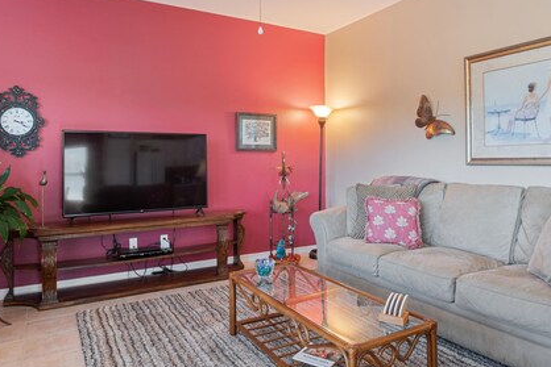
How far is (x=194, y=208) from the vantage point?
163 inches

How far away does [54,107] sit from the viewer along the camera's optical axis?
144 inches

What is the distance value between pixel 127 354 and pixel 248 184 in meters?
2.42

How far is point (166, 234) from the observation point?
4160mm

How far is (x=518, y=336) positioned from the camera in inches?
86.9

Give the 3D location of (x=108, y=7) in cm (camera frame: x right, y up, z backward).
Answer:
(-157, 167, -380)

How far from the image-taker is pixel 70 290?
12.2 ft

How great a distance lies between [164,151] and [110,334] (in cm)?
169

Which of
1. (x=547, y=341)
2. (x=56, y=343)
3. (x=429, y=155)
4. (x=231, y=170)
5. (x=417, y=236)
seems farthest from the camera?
(x=231, y=170)

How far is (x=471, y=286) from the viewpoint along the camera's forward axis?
2.38 metres

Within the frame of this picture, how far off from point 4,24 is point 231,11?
206cm

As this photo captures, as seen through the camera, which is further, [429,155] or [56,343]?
[429,155]

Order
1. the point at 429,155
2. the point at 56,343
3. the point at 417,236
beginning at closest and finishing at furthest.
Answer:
the point at 56,343 < the point at 417,236 < the point at 429,155

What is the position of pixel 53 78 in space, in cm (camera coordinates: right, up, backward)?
(-197, 94, -364)

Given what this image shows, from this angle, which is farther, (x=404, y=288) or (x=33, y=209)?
(x=33, y=209)

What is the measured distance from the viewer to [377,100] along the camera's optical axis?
14.4ft

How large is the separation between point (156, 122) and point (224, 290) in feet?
5.71

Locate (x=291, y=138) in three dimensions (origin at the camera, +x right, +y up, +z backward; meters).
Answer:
(0.20, 0.55, -4.95)

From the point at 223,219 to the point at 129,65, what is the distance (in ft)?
5.70

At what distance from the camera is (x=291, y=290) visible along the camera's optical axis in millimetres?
2505

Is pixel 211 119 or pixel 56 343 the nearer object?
pixel 56 343

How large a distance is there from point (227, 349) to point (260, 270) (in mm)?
495

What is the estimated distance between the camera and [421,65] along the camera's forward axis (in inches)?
152
